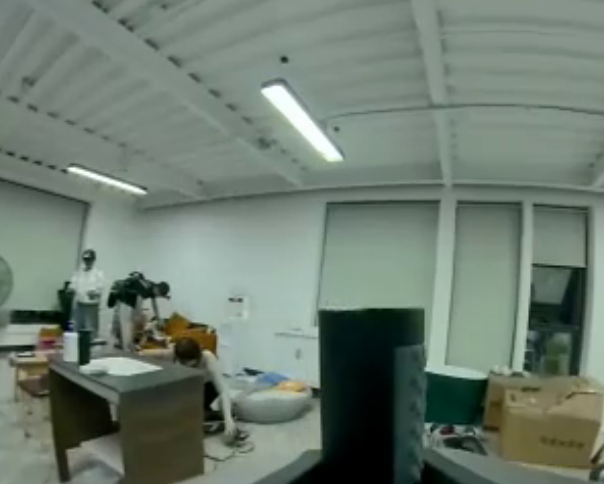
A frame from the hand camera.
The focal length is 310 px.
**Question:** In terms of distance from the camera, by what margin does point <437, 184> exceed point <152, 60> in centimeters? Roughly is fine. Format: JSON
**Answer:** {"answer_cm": 145}

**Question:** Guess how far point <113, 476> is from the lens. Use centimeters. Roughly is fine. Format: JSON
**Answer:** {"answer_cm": 138}

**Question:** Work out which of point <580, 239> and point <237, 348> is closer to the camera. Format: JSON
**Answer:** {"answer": "point <580, 239>"}

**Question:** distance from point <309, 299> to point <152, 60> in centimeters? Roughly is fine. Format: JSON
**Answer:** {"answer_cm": 316}

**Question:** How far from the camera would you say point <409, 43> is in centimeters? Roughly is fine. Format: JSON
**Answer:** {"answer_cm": 193}

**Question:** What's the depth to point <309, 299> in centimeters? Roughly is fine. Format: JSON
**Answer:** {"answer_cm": 414}

